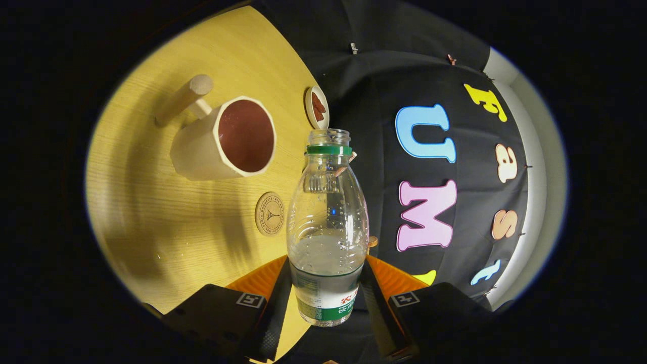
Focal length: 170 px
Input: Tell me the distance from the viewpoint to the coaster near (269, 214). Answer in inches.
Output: 11.2
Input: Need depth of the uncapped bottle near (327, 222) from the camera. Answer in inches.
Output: 3.9
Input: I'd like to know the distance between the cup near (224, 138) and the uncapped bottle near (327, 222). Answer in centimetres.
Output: 16.6
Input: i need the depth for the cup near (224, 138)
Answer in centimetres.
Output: 16.2
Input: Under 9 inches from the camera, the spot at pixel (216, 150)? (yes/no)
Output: Yes.
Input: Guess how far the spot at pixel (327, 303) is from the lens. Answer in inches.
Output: 3.9
